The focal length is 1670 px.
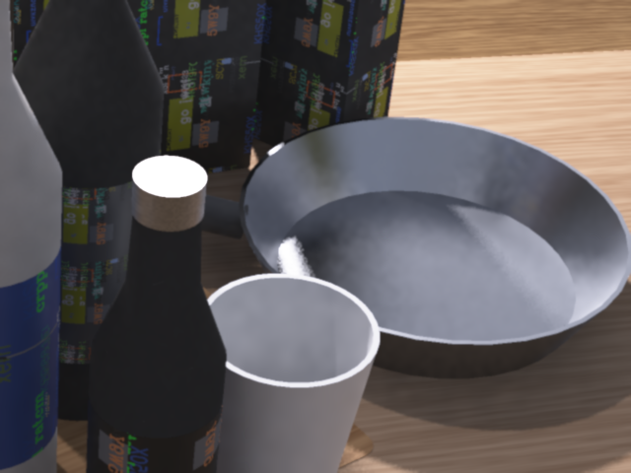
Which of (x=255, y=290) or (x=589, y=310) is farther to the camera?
(x=589, y=310)

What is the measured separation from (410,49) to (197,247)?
216.4 centimetres

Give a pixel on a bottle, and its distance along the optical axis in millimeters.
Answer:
[159,339], 701 millimeters

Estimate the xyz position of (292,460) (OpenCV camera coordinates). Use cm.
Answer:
(-1.1, 10.9, 80.9)

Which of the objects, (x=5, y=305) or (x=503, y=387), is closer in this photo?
(x=5, y=305)

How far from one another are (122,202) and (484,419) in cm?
24.9

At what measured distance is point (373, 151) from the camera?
3.612 feet

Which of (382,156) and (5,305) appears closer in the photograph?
(5,305)

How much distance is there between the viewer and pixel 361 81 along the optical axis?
3.608 feet

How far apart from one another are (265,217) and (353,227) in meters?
0.066

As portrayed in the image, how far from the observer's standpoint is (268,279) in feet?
2.762

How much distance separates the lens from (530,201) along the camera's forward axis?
1089 mm

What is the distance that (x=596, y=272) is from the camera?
3.357ft

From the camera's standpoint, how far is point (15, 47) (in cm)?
99.3

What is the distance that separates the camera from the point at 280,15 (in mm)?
1089

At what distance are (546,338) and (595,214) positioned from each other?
5.80 inches

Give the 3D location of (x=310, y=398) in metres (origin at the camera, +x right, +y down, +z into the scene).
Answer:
(-0.003, 0.076, 0.781)

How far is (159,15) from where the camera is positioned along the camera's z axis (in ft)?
3.350
